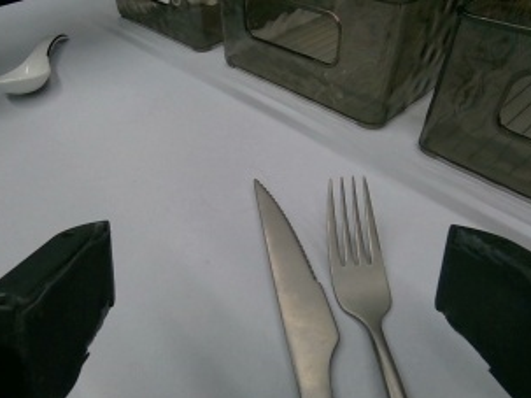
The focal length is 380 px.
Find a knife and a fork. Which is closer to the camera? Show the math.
Knife: pixel (309, 326), depth ≈ 15.4 cm
Fork: pixel (356, 258), depth ≈ 17.4 cm
Depths: 15.4 < 17.4
Answer: knife
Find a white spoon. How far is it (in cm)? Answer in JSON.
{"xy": [23, 79], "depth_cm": 30.6}
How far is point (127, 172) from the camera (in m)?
0.232
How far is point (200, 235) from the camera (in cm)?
19.3
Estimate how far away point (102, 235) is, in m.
0.083
